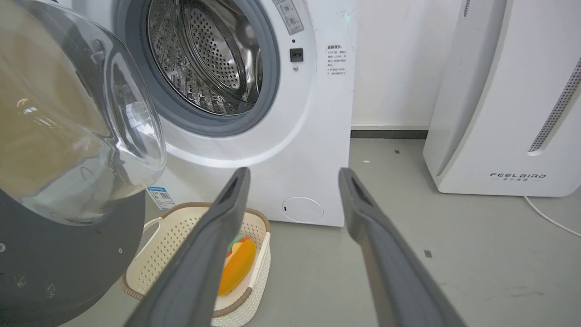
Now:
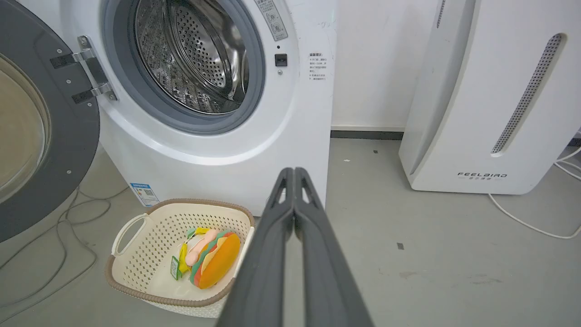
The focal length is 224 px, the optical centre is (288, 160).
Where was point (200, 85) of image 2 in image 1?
[215, 87]
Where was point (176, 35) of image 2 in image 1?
[190, 37]
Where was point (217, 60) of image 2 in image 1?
[231, 61]
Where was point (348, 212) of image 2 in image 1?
hidden
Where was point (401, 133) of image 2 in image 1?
[425, 132]
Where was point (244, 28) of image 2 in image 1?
[257, 23]
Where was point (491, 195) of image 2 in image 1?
[527, 198]
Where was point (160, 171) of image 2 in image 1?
[175, 175]
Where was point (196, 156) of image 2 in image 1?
[210, 159]
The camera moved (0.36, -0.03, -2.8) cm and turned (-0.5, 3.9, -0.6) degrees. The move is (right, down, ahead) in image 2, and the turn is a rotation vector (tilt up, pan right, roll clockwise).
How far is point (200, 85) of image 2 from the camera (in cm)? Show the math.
In image 1: (215, 87)
Lens distortion: small
Corrected for the turn = (215, 87) rotated by (0.5, -3.9, 0.6) degrees = (198, 82)
Parallax in y = 82 - 85 = -3 px, too small to triangulate
Estimated depth ≈ 82.6 cm
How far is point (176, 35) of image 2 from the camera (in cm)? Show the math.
In image 1: (190, 37)
Lens distortion: small
Corrected for the turn = (190, 37) rotated by (0.5, -3.9, 0.6) degrees = (172, 29)
Parallax in y = 29 - 35 = -6 px, too small to triangulate
Estimated depth ≈ 76.6 cm
